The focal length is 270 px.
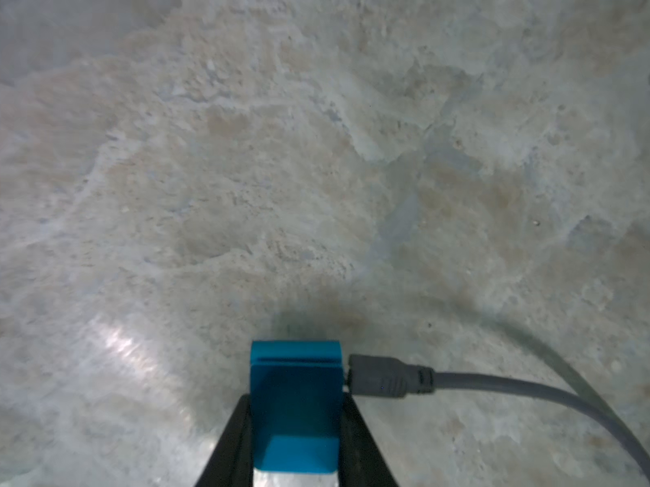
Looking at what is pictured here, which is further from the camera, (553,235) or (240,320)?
(553,235)

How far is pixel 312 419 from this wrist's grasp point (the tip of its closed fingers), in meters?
0.013

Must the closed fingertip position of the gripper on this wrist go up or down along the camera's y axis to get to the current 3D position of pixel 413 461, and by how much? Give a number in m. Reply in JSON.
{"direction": "down", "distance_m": 0.030}

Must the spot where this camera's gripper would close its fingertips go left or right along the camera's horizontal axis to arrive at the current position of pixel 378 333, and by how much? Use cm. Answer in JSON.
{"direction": "right", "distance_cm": 3.1}

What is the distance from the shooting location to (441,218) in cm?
11.1

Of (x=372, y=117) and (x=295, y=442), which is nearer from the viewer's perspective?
(x=295, y=442)

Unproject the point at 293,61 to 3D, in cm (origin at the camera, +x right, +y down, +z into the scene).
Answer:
(-1.2, -6.1, 9.8)

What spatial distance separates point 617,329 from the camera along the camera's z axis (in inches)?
5.03

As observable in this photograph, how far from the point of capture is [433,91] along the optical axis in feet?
0.358

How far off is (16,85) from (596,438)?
0.254m

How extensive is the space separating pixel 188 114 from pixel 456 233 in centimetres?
10.7

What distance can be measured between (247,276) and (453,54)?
110mm

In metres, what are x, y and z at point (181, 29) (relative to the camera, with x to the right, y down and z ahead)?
(-0.050, -0.070, 0.091)

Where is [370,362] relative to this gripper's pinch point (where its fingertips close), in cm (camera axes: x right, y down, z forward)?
(2.6, -1.5, 0.0)

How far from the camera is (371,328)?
107 millimetres

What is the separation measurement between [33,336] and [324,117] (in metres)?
0.125

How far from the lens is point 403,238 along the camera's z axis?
0.355ft

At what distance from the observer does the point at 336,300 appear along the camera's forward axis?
4.10 inches

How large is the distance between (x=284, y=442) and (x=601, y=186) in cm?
15.3

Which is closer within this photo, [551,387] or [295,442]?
[295,442]

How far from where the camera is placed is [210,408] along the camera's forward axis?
9.6 centimetres

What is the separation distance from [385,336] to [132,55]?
0.429 ft

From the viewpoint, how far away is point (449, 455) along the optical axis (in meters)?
0.115

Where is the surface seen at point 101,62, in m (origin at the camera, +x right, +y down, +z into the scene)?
(-0.076, -0.057, 0.085)

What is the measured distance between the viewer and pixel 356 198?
0.343 ft
